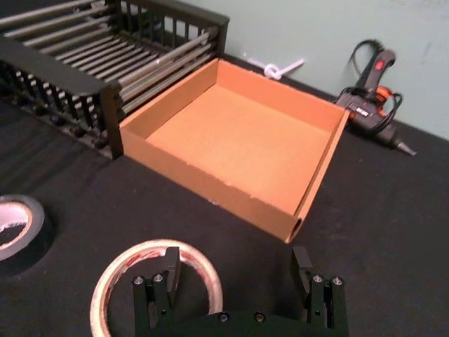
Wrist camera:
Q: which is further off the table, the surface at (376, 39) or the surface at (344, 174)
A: The surface at (376, 39) is higher.
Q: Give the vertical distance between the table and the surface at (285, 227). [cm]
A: It's 1.9 cm up.
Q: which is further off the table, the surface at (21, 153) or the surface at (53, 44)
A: The surface at (53, 44) is higher.
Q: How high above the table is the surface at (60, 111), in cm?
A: Its height is 2.3 cm.
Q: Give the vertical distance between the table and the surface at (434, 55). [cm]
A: Its height is 9.9 cm.
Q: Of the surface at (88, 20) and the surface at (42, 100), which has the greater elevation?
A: It's the surface at (88, 20).
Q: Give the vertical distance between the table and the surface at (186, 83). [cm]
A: Its height is 3.7 cm.
